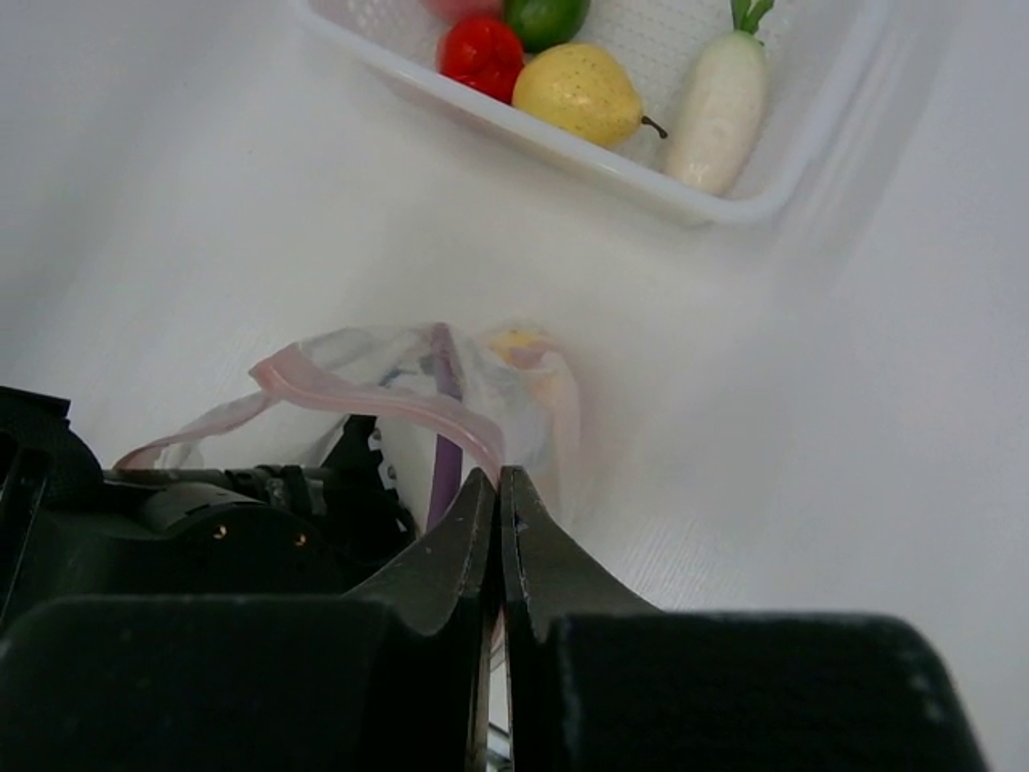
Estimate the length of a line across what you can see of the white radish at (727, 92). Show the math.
Real size ≈ 5.5 cm
Opposite edges: (689, 81), (766, 104)
Size in the image = √((766 - 689)² + (104 - 81)²) = 80 px
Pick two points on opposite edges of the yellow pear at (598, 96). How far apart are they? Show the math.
Real size ≈ 8.9 cm
Opposite edges: (528, 64), (648, 119)
Size in the image = √((648 - 528)² + (119 - 64)²) = 132 px
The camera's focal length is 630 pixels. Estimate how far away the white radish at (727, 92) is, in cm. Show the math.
Depth = focal length · real size / size in the image = 630 · 5.5 / 80 = 43.3 cm
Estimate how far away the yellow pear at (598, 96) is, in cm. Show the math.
Depth = focal length · real size / size in the image = 630 · 8.9 / 132 = 42.5 cm
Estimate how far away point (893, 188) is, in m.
0.467
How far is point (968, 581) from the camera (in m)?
0.418
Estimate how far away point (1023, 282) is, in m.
0.451
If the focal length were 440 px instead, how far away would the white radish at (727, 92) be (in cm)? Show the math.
Depth = focal length · real size / size in the image = 440 · 5.5 / 80 = 30.2 cm
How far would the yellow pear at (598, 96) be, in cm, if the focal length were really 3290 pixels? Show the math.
Depth = focal length · real size / size in the image = 3290 · 8.9 / 132 = 221.8 cm
